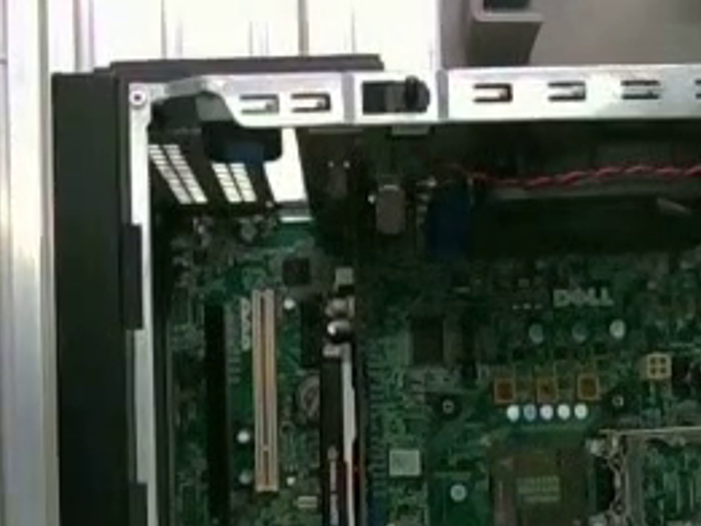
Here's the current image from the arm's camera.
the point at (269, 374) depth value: 17.9 inches
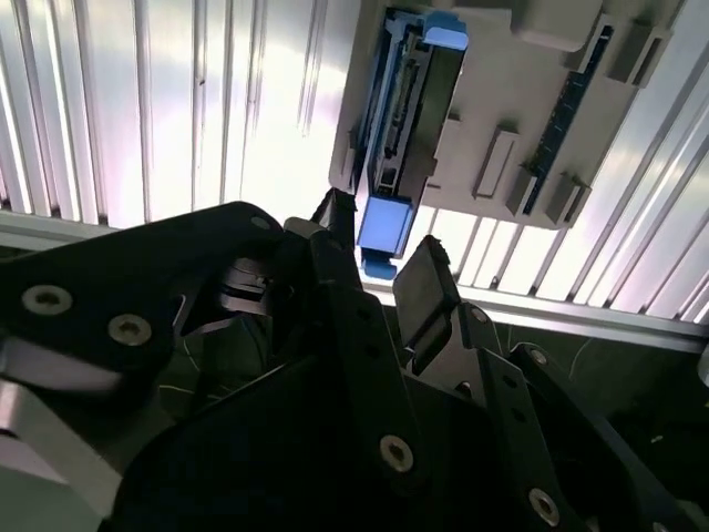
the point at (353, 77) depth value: 12.4 inches
